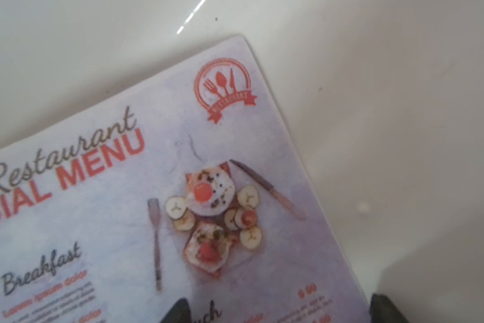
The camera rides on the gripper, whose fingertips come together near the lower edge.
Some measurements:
side shift to align with the lilac SPECIAL MENU sheet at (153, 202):
left: 4.9 centimeters
approach-axis distance from fingertips to the lilac SPECIAL MENU sheet:
2.1 centimeters
Image-frame vertical shift to point the gripper at the lilac SPECIAL MENU sheet:
up
